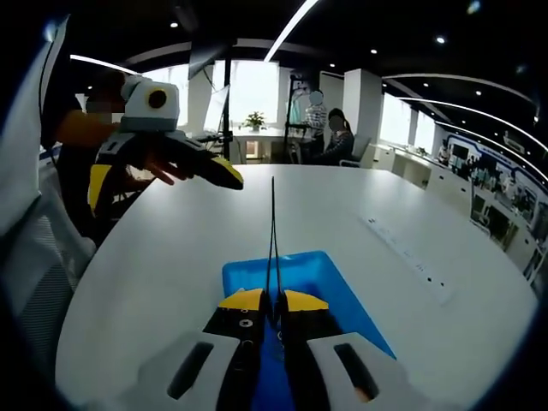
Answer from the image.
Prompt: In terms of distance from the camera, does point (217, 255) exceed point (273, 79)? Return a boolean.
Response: false

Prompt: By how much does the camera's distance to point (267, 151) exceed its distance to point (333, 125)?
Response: 3.3 feet

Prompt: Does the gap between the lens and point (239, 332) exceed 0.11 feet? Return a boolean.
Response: true

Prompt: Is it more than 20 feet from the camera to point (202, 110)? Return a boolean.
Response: false

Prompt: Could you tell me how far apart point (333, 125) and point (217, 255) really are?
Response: 7.1 feet

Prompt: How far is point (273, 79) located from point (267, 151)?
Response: 7.0 feet

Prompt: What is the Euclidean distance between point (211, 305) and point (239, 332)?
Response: 0.5 feet

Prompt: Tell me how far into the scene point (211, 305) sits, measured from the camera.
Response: 0.6 feet

